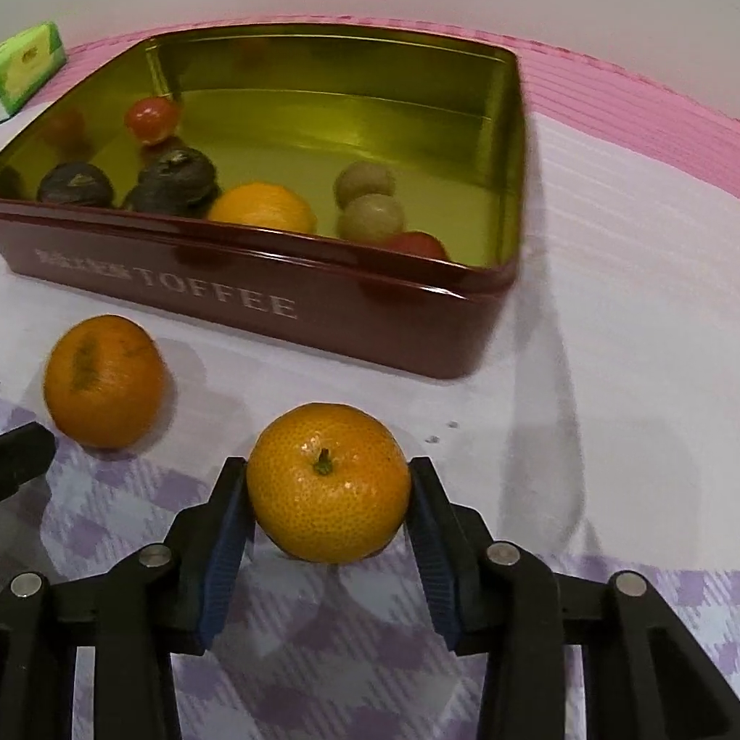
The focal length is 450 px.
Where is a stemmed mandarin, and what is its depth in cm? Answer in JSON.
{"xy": [328, 482], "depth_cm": 9.8}
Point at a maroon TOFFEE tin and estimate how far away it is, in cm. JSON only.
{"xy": [257, 292], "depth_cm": 13.6}
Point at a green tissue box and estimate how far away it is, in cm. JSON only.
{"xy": [3, 77], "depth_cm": 28.0}
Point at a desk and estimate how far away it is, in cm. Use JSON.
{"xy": [693, 371], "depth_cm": 13.8}
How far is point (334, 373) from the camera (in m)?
0.149
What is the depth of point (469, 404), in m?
0.140
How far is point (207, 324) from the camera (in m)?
0.162
